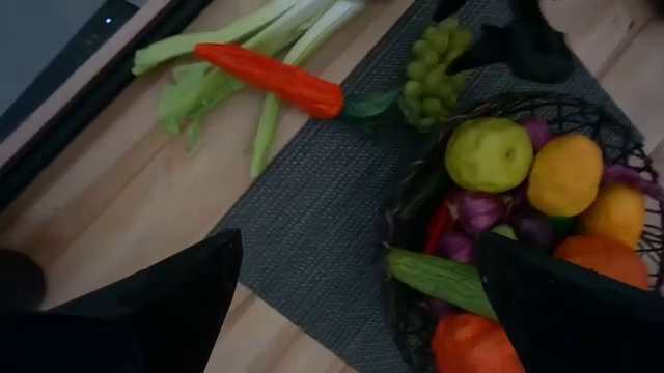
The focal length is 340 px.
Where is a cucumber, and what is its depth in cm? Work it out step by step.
Position in the image: (443, 279)
Endpoints: (438, 298), (452, 261)
Size in pixels = √((452 − 438)² + (298 − 261)²) = 40 px
Physical size ≈ 3.6 cm
Depth = focal length × physical size / size in pixels = 340 × 3.6 / 40 = 30.6 cm
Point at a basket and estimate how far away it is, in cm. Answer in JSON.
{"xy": [575, 115], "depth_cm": 34.0}
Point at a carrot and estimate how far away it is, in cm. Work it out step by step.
Position in the image: (301, 88)
Endpoints: (195, 46), (342, 107)
Size in pixels = √((342 − 195)² + (107 − 46)²) = 159 px
Physical size ≈ 14.4 cm
Depth = focal length × physical size / size in pixels = 340 × 14.4 / 159 = 30.8 cm
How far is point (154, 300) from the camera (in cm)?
6.2
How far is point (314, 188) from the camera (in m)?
0.38
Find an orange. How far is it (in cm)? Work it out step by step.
Position in the image: (612, 219)
Endpoints: (607, 236), (622, 184)
Size in pixels = √((622 − 607)² + (236 − 184)²) = 54 px
Physical size ≈ 5.3 cm
Depth = focal length × physical size / size in pixels = 340 × 5.3 / 54 = 33.4 cm
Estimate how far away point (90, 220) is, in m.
0.34
